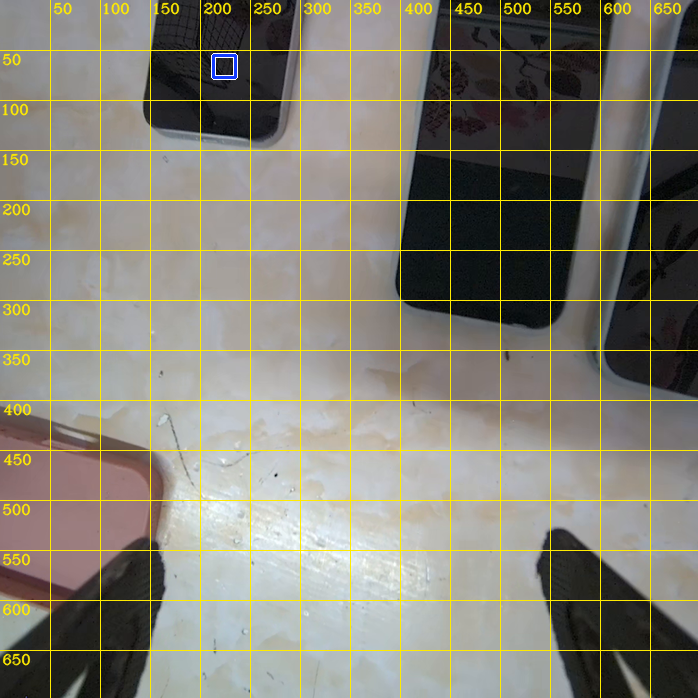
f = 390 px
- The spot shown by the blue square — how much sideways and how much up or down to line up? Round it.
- 6 centimeters to the left; 11 centimeters up
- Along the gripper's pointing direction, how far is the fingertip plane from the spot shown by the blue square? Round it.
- about 16 centimeters
